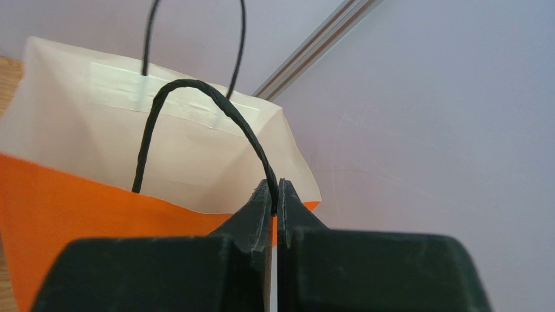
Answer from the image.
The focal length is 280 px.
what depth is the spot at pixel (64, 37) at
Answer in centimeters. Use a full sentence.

Seen from the camera, the spot at pixel (64, 37) lies at a depth of 42.8 cm.

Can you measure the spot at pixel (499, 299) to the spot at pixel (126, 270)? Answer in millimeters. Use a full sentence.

The direct distance between the spot at pixel (499, 299) and the spot at pixel (126, 270) works out to 351 mm.

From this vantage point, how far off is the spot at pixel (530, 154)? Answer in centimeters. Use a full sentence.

The range from the camera to the spot at pixel (530, 154) is 26.1 cm.

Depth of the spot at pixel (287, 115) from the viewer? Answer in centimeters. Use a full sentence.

From where the picture was taken, the spot at pixel (287, 115) is about 55.5 cm away.

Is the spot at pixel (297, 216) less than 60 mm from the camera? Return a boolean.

false

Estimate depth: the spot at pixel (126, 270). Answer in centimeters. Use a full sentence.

The spot at pixel (126, 270) lies at roughly 3.2 cm from the camera.

